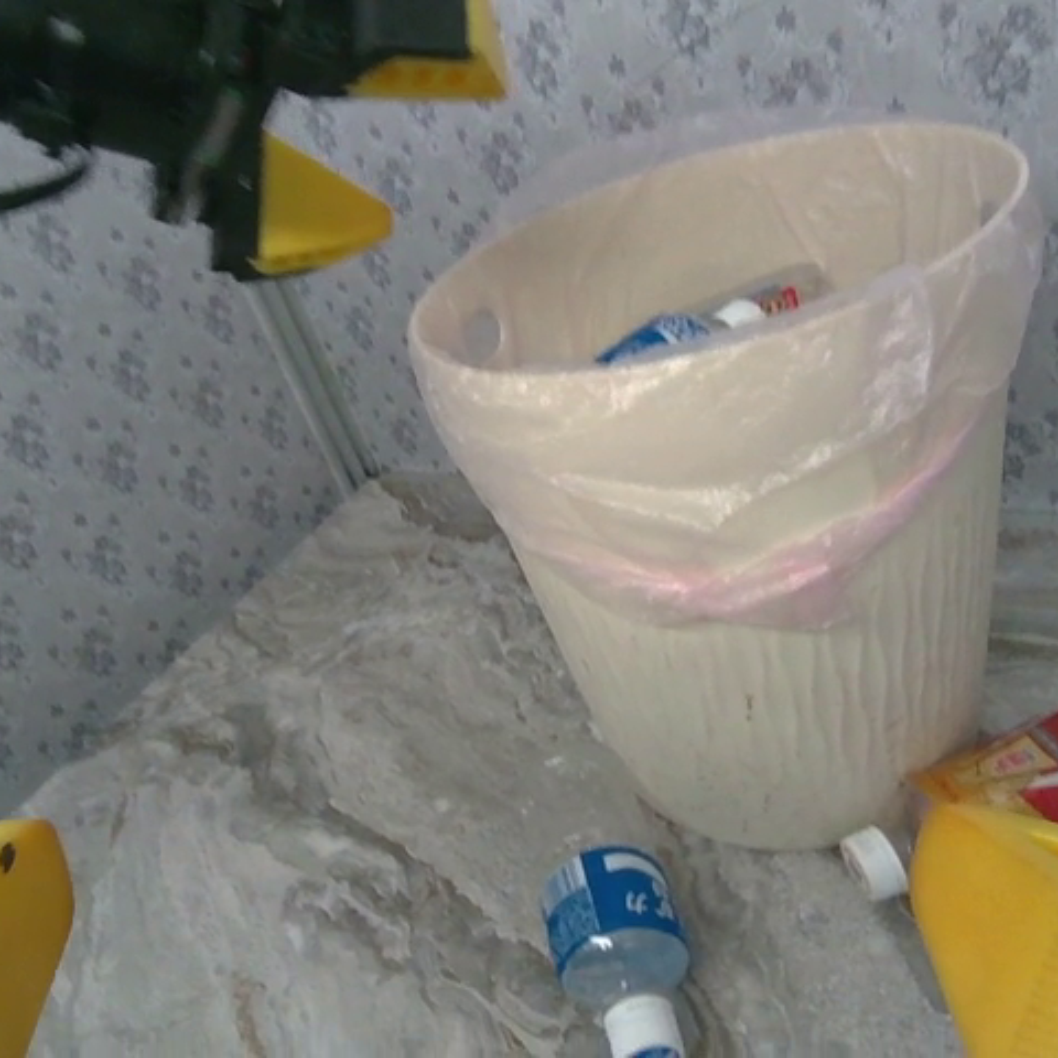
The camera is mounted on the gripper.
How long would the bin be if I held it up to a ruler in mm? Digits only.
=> 368
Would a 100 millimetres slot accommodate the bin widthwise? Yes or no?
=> No
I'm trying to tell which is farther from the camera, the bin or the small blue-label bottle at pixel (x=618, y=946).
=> small blue-label bottle
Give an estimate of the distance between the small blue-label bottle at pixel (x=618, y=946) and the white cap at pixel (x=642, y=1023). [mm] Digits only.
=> 32
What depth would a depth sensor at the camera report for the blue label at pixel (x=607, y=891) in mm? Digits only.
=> 396
